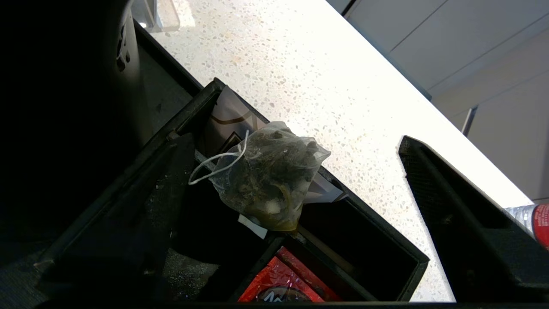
[INFO] width of the tea bag at (268, 176): 0.04 metres
[INFO] nearer item, the tea bag at (268, 176) vs the black organizer box at (414, 263): The tea bag
[INFO] the red packet at (278, 285) observed depth: 0.17 metres
